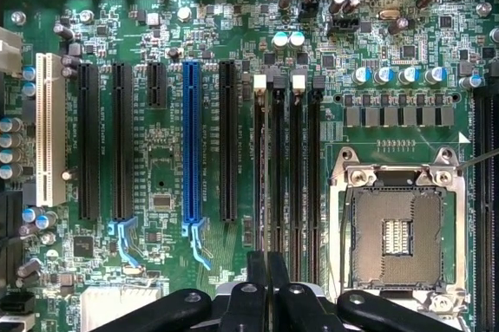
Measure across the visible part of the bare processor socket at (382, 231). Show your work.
Real span ≈ 7.7 cm
Endpoints: (330, 231), (465, 231)
Span in the image = 465 - 330 = 135 px
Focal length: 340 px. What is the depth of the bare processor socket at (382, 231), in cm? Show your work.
Depth = focal length × real span / span in the image = 340 × 7.7 / 135 = 19.4 cm
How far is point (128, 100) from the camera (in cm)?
19.9
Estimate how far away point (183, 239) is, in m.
0.201
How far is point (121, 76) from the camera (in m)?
0.193
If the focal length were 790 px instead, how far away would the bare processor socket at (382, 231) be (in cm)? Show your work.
Depth = focal length × real span / span in the image = 790 × 7.7 / 135 = 45.1 cm
